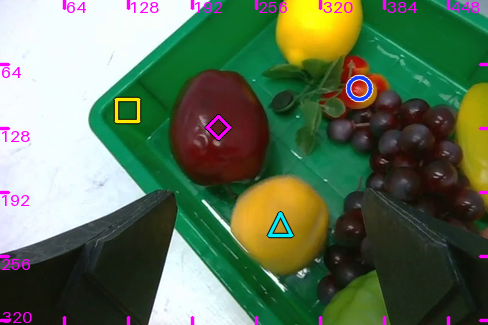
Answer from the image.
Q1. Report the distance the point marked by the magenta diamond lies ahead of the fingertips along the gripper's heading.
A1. 7.0 centimetres

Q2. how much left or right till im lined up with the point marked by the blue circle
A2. right 6.9 centimetres

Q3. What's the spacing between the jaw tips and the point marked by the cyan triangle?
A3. 5.5 centimetres

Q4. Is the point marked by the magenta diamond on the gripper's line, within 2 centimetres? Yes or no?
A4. no

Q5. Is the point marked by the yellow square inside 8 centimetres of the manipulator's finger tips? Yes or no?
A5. no

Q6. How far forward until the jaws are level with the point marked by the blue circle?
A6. 11.0 centimetres

